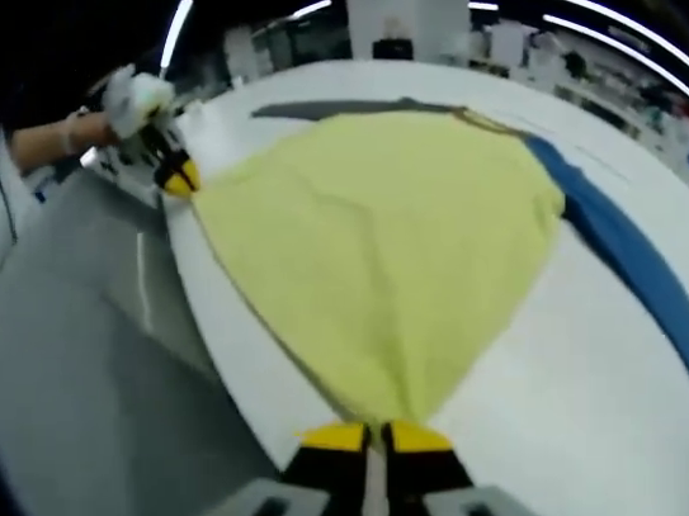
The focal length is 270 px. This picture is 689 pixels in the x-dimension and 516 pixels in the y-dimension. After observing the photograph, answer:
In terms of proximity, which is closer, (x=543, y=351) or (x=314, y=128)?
(x=543, y=351)

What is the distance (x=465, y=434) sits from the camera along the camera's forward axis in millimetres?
97

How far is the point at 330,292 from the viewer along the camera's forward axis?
0.168 metres

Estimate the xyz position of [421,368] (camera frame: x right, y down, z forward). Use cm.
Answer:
(4.0, 5.7, 12.5)

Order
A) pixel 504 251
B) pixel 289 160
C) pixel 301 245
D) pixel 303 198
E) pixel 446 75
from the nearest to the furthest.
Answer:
pixel 504 251, pixel 301 245, pixel 303 198, pixel 289 160, pixel 446 75

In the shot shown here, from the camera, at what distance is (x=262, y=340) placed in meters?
0.152

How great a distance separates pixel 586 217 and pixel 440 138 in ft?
0.663

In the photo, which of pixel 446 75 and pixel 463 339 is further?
pixel 446 75

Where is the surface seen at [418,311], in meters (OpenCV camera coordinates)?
(0.043, 0.031, 0.148)

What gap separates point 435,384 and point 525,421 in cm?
5.5

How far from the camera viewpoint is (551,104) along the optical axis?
0.536 m

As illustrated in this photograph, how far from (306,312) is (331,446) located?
9.2 centimetres

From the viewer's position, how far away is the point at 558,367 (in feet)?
0.349

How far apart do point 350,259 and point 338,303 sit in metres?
0.037

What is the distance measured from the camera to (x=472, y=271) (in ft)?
0.526

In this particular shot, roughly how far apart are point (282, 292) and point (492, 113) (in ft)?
1.624

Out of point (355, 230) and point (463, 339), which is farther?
point (355, 230)

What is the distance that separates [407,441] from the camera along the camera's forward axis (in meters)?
0.078

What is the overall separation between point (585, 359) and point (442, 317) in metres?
0.101

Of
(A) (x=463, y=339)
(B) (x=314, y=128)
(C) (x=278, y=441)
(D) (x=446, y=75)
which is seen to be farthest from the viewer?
(D) (x=446, y=75)

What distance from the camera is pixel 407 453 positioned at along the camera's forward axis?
7.2 cm

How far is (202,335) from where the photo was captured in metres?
0.169

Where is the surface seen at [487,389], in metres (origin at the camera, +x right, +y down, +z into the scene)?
(0.073, 0.066, 0.110)
